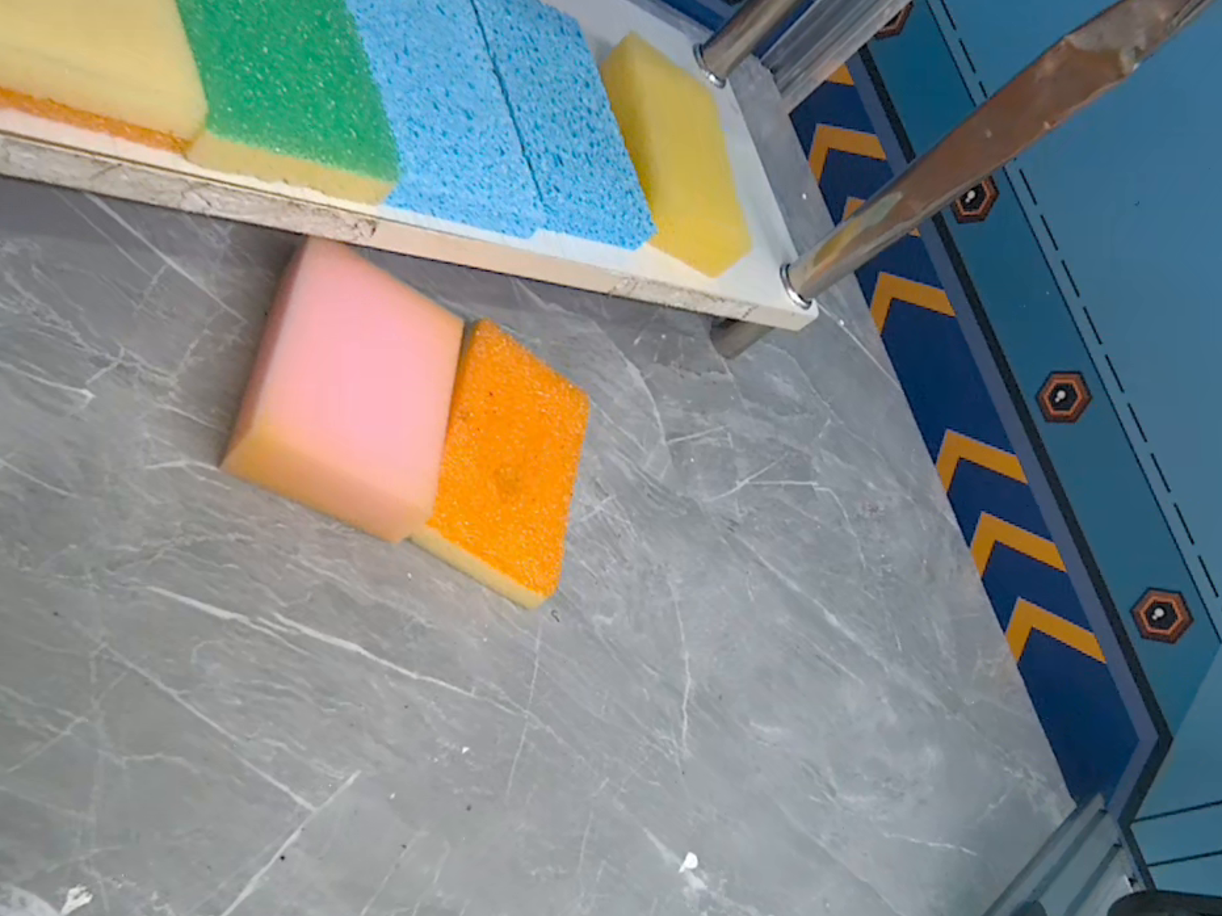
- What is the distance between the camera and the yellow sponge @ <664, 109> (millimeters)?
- 467 millimeters.
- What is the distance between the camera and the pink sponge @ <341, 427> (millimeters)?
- 327 millimeters.
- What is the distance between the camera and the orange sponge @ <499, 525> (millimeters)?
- 379 millimeters.
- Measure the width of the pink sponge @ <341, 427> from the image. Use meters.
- 0.073 meters.
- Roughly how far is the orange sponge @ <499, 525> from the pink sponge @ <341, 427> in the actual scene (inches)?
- 3.1 inches.
